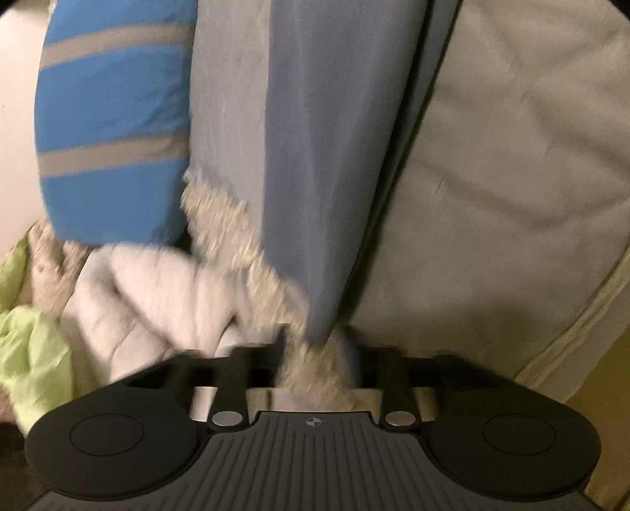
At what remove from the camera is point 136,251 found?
1.545 ft

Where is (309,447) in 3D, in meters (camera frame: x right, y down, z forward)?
(-0.001, 0.037, 0.050)

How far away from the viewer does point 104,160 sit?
407mm

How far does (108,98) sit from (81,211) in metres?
0.240

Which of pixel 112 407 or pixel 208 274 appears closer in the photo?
pixel 112 407

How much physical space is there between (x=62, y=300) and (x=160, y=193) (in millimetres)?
347

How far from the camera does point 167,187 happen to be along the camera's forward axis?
0.465 m

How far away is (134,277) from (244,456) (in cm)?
47.3

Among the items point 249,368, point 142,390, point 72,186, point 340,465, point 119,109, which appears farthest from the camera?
point 72,186

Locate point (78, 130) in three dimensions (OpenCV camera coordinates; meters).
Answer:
(-0.428, -0.245, 0.364)

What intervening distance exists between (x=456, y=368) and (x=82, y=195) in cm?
63.6

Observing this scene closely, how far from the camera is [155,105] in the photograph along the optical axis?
385 millimetres

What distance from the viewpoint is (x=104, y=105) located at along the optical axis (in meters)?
0.354

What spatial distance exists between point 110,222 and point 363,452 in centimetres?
61.0

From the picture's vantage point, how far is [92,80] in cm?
32.1

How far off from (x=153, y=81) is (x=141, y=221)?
0.262m

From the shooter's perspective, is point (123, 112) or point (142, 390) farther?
point (123, 112)

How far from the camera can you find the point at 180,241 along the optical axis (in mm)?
506

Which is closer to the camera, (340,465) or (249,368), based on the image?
(340,465)

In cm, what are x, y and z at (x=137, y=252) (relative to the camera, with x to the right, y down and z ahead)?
(-32.0, -2.1, 46.9)

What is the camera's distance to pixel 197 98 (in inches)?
14.93

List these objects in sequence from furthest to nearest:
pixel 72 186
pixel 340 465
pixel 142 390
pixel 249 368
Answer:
pixel 72 186
pixel 249 368
pixel 142 390
pixel 340 465

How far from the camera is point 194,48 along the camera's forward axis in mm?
349
